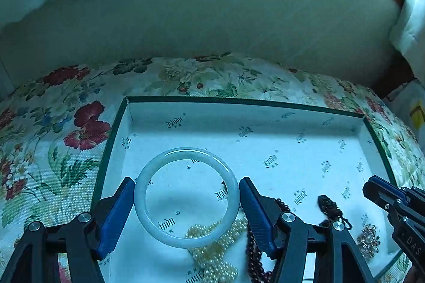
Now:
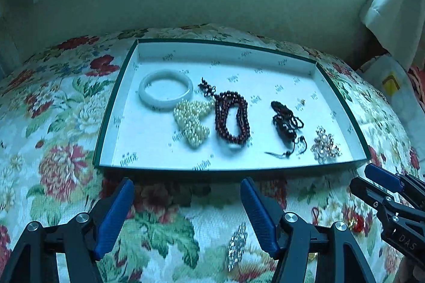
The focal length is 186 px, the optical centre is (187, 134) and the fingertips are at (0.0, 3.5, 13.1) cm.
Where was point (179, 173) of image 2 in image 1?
out of view
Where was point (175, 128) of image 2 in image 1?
[189, 266]
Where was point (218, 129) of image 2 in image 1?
[249, 263]
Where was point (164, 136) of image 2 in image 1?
[175, 279]
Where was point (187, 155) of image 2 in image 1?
out of view
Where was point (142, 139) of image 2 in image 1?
[145, 281]
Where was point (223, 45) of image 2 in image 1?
[255, 105]
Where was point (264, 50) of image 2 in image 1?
[308, 109]
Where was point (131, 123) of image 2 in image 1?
[127, 254]
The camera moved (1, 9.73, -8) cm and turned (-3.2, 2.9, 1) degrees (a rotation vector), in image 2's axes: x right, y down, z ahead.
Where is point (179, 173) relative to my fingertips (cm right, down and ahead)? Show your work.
In image 1: out of view, so can't triangulate
Depth by eye ~ 14.4 cm
Right of the camera = (x - centre x) * depth / focal length = (179 - 187) * 14.4 / 186 = -0.6 cm
Down from the camera = (y - centre y) * depth / focal length = (173 - 134) * 14.4 / 186 = 3.0 cm
From the fingertips = (right, down, depth) - fingertips = (-0.6, 3.0, 14.4) - (0.0, 3.5, 13.1) = (-0.6, -0.5, 1.3) cm
Between the fingers? maybe
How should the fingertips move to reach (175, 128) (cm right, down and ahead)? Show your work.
In image 1: (189, 266)
Lens distortion: too large to triangulate
Depth by eye ~ 20.3 cm
Right of the camera = (x - centre x) * depth / focal length = (175 - 187) * 20.3 / 186 = -1.3 cm
Down from the camera = (y - centre y) * depth / focal length = (128 - 134) * 20.3 / 186 = -0.7 cm
From the fingertips = (right, down, depth) - fingertips = (-1.3, -0.7, 20.3) - (0.0, 3.5, 13.1) = (-1.3, -4.2, 7.2) cm
Between the fingers? no
